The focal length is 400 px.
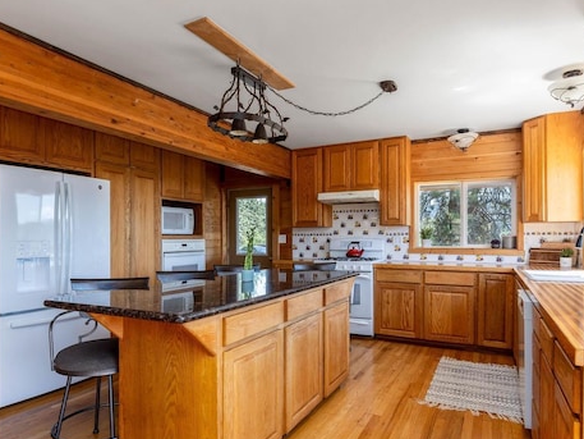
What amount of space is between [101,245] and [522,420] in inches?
132

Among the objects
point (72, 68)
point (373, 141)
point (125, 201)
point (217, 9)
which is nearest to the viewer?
point (217, 9)

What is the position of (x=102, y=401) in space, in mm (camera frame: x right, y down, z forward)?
(-1318, 1269, 2766)

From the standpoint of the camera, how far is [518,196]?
4.33m

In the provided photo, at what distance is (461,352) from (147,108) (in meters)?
3.68

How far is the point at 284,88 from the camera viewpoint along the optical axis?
3.05 metres

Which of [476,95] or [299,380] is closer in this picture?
[299,380]

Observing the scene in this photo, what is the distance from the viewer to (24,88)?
7.50ft

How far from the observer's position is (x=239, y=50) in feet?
7.98

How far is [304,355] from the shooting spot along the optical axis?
2435 mm

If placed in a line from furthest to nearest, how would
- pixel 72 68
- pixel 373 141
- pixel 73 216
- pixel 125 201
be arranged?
pixel 373 141
pixel 125 201
pixel 73 216
pixel 72 68

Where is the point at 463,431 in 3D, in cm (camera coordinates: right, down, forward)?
(103, 128, 236)

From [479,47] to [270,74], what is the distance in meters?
1.32

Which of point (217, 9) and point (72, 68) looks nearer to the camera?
point (217, 9)

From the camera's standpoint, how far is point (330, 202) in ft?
16.9

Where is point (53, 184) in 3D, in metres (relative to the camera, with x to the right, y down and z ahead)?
(-1.79, -0.25, 3.04)

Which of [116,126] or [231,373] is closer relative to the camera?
[231,373]

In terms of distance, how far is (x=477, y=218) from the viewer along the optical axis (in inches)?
181

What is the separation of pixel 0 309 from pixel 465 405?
3.26 metres

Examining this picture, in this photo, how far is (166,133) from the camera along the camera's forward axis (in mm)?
3249

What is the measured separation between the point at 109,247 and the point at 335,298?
2016mm

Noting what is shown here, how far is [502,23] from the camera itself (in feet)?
7.13

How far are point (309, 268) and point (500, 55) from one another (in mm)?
2221
